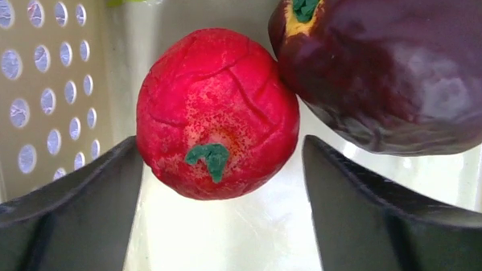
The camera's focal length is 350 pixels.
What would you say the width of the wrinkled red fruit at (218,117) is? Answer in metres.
0.052 m

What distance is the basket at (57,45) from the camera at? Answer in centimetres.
12.4 cm

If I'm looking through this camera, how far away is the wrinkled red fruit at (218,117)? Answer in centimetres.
10.5 cm

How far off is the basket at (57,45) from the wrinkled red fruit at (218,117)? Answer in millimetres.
66 mm

